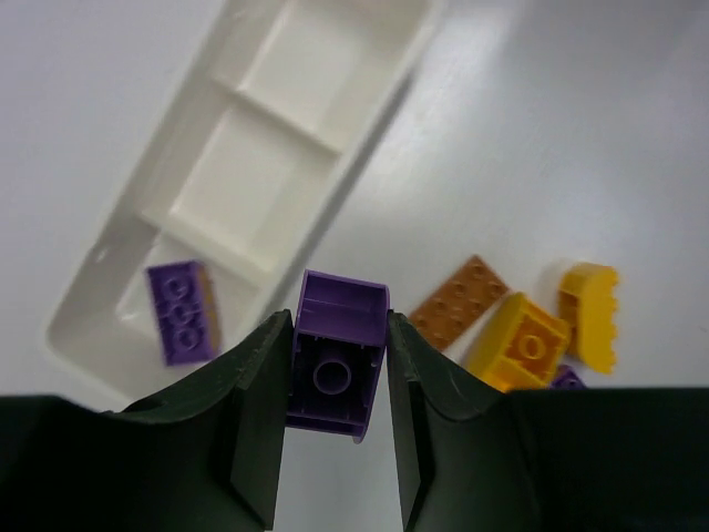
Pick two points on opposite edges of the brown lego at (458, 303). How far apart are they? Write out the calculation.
Real span ≈ 3.1 cm
Endpoints: (441, 285), (474, 321)
Span in the image = sqrt((474 - 441)^2 + (321 - 285)^2) = 49 px
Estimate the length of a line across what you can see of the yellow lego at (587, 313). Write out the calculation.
Real span ≈ 6.1 cm
Endpoints: (586, 365), (588, 262)
Span in the image = sqrt((588 - 586)^2 + (365 - 262)^2) = 103 px
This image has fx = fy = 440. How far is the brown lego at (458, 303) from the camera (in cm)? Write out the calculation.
Depth = focal length * real span / span in the image = 440 * 3.1 / 49 = 27.8 cm
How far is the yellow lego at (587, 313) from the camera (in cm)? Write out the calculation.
Depth = focal length * real span / span in the image = 440 * 6.1 / 103 = 26.1 cm
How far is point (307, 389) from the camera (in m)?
0.145
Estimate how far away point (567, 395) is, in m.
0.034
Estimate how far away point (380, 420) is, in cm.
28.9
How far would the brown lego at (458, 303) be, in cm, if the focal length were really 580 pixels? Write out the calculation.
Depth = focal length * real span / span in the image = 580 * 3.1 / 49 = 36.7 cm
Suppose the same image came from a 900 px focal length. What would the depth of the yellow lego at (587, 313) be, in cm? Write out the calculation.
Depth = focal length * real span / span in the image = 900 * 6.1 / 103 = 53.3 cm
